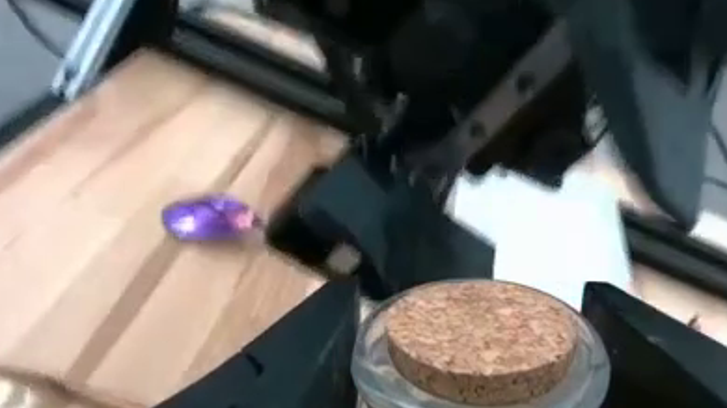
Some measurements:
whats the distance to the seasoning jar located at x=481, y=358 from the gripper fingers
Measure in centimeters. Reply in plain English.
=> The gap is 3.1 centimeters.
